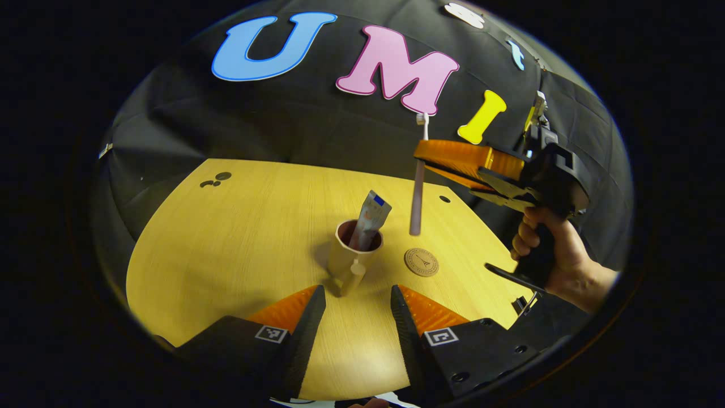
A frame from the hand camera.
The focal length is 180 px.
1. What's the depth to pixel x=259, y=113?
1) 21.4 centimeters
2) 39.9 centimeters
2
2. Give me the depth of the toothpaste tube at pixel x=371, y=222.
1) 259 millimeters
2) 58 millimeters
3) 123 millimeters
1
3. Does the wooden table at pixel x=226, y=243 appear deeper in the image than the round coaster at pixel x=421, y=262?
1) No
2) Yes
1
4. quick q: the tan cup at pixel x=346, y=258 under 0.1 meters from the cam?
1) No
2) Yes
1
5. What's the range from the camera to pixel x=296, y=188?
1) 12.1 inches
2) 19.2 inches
2
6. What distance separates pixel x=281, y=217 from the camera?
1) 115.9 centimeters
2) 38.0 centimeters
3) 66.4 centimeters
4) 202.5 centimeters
2
